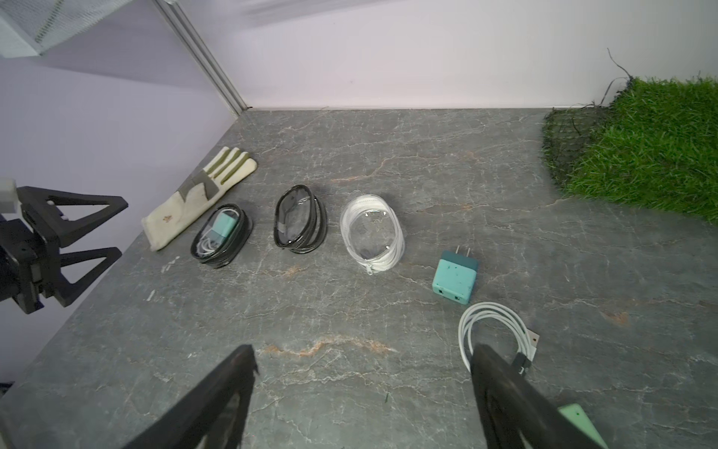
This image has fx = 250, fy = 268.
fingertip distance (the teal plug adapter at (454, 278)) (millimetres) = 216
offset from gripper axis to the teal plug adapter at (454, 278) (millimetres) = 104 to the right and 95 down
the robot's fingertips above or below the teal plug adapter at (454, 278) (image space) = below
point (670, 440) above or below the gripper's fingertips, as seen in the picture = below
